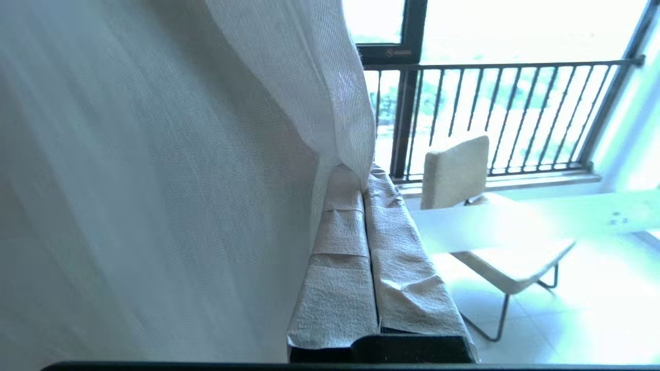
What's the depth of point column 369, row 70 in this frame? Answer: 1.89 metres
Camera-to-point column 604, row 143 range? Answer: 2.39 metres
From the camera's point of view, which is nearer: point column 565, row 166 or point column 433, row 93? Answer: point column 433, row 93
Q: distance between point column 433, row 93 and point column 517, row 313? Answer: 1.31 metres
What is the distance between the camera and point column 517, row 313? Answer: 1.79 metres
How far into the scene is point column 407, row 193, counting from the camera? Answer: 2.13 metres
